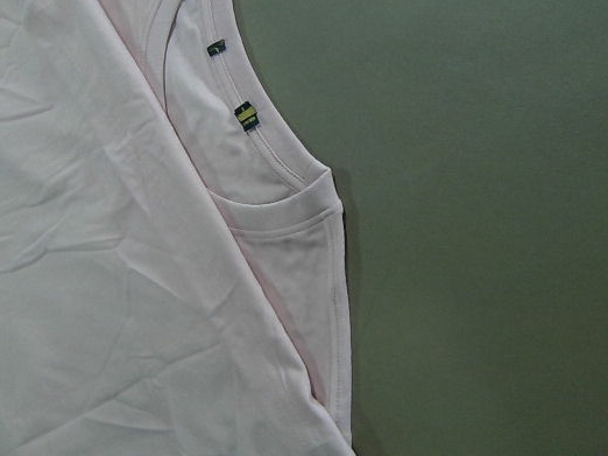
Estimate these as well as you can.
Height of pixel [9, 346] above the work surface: 0.0 cm
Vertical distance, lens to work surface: 28.3 cm
